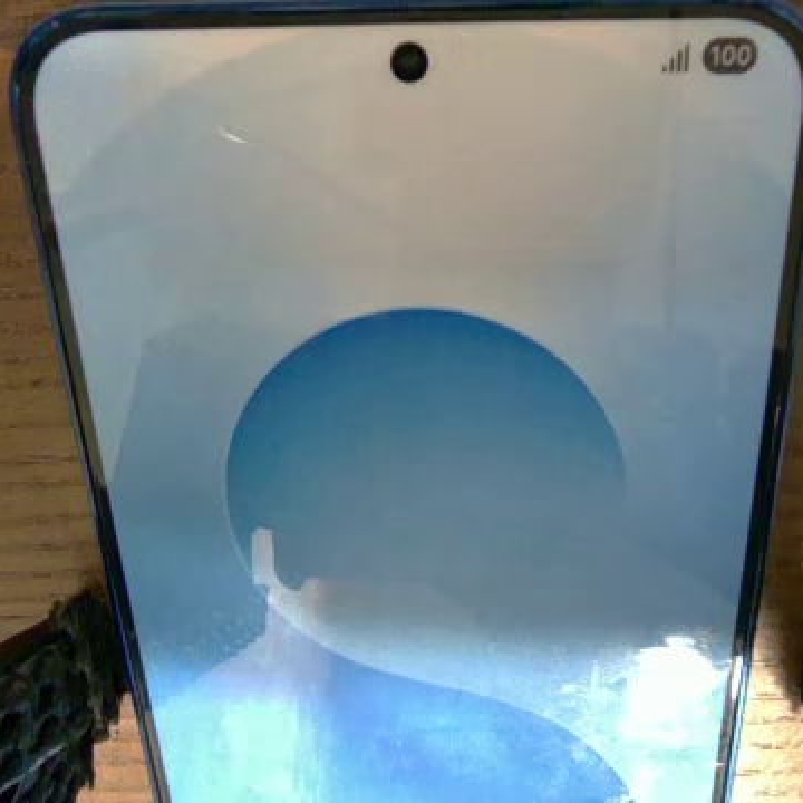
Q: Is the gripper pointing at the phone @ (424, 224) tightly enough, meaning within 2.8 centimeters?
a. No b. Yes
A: a.
